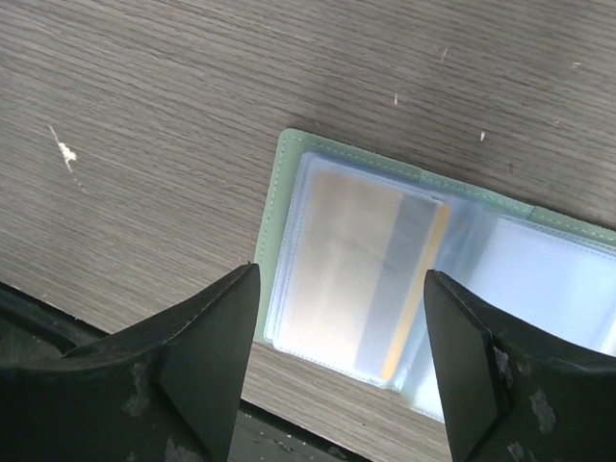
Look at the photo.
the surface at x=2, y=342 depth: 275 mm.
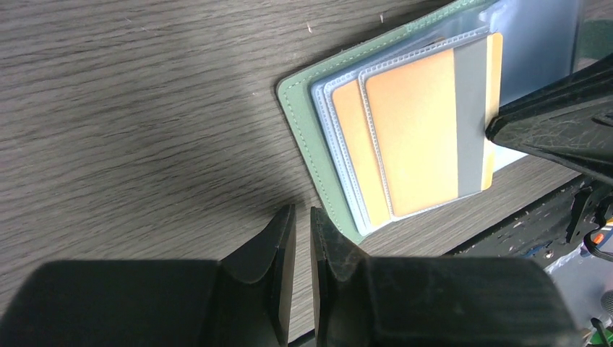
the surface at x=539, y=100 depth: 131 mm.
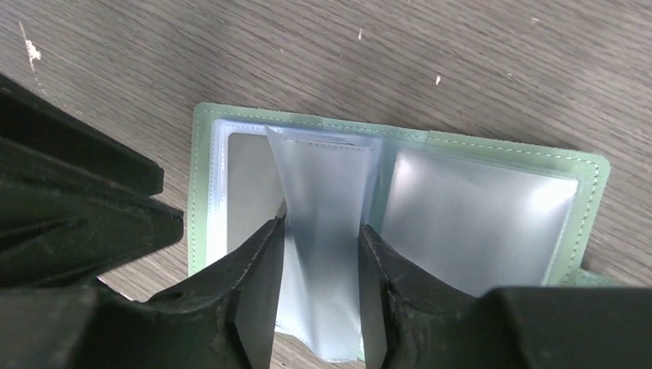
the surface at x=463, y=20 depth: 133 mm.
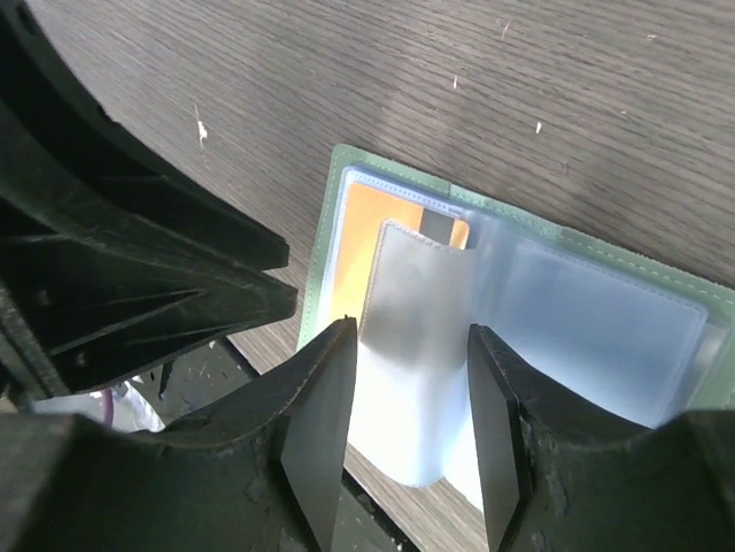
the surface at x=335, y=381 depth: 117 mm.
